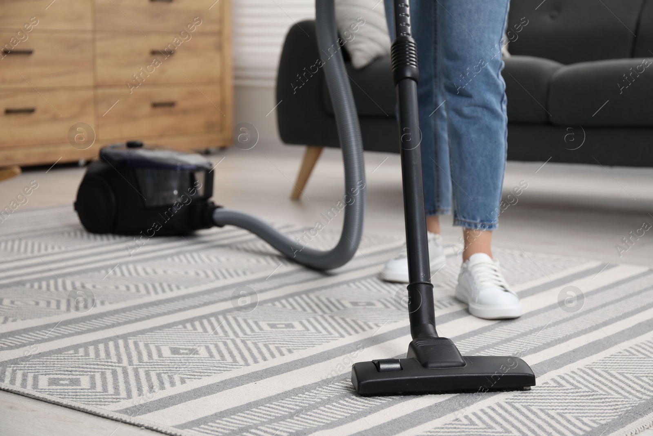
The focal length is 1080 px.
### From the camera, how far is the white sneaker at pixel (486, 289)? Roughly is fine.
193 cm.

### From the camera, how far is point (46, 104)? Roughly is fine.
373 cm.

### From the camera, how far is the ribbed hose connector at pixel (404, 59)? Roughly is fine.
172 cm.

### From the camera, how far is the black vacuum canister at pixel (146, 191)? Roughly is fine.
251 cm.

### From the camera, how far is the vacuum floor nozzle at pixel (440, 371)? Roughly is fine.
160 cm.

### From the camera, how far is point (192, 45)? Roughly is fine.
434 cm.

